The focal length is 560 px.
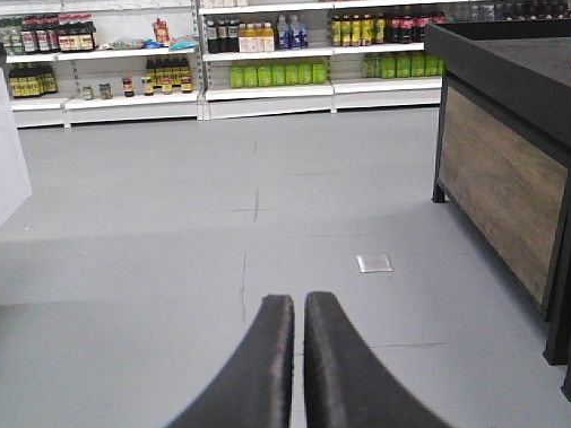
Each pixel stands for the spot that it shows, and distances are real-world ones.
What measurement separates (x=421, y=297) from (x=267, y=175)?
4.186 feet

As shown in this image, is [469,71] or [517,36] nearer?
[469,71]

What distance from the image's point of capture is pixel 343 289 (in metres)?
1.877

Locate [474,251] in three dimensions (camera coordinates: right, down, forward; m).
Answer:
(0.692, 0.137, 2.058)

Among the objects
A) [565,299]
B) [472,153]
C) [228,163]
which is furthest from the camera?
[228,163]

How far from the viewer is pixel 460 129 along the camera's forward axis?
2071 millimetres

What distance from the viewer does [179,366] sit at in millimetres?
1575

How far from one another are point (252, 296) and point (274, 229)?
491 millimetres

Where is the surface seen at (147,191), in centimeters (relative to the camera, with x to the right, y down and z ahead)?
(-67.9, -11.2, 276.2)

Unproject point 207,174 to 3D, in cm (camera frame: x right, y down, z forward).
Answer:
(-41.0, -20.8, 293.1)

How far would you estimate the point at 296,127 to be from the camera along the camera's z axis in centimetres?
363.7

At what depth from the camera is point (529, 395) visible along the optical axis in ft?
4.584

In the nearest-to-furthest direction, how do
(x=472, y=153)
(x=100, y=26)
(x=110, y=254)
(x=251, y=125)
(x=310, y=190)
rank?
(x=472, y=153), (x=110, y=254), (x=310, y=190), (x=251, y=125), (x=100, y=26)

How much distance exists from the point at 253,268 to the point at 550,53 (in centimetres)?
126.7

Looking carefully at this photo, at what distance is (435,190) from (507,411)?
125.5 centimetres

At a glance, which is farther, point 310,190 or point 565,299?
point 310,190

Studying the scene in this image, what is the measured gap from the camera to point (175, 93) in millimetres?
3969

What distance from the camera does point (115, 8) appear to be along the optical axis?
393.4 centimetres

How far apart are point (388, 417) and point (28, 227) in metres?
2.625

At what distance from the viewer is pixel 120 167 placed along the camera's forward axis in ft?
10.200

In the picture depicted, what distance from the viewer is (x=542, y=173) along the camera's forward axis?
4.779 ft

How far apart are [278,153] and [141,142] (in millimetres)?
916
